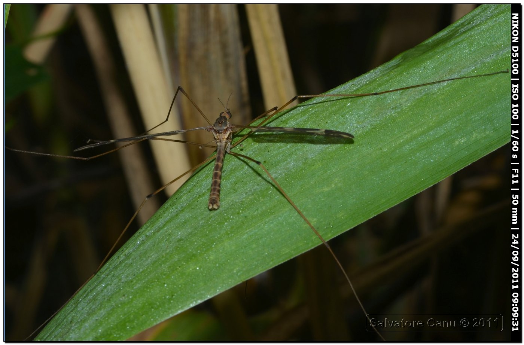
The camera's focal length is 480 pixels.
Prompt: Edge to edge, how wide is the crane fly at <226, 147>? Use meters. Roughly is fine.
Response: About 0.04 meters.

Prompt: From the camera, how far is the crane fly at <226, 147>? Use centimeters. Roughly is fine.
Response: About 8 centimeters.

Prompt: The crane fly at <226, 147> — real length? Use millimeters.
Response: About 84 millimeters.

